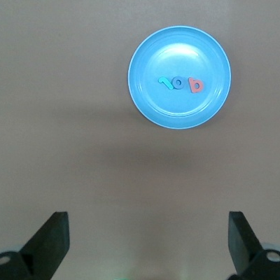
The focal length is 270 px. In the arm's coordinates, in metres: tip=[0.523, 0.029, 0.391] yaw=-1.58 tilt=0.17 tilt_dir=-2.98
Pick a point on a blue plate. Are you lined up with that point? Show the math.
Blue plate: at (151, 101)
Spot straight below the gripper: (155, 96)
Error right in the picture ≈ -0.008 m
Error up in the picture ≈ -0.010 m
Picture right, in the arm's axes = (cos(yaw), sin(yaw)) = (cos(-1.58), sin(-1.58)) = (-0.009, -1.000)
Picture up, in the arm's axes = (-sin(yaw), cos(yaw)) = (1.000, -0.009)
Move = error right × picture right + error up × picture up = -0.008 × (-0.009, -1.000) + (-0.010) × (1.000, -0.009) = (-0.010, 0.008) m
Goal = tip + move = (0.523, 0.029) + (-0.010, 0.008) = (0.513, 0.037) m
Length of the move = √((-0.010)² + 0.008²) = 0.013 m
Lined up (within 0.02 m)? 0.013 < 0.02, so yes
